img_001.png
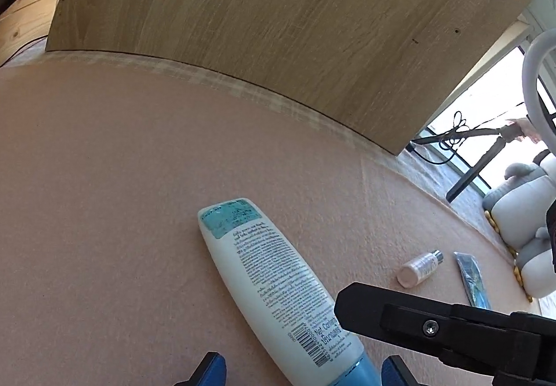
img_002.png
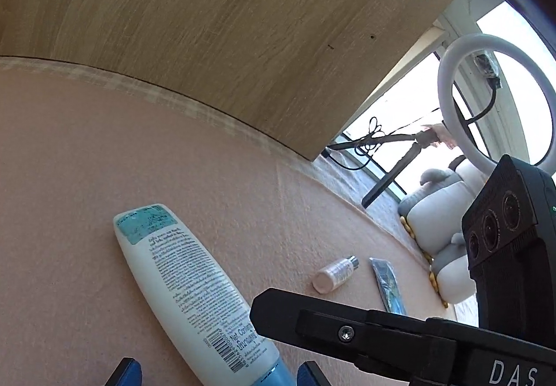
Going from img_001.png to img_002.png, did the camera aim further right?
yes
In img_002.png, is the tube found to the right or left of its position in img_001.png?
left
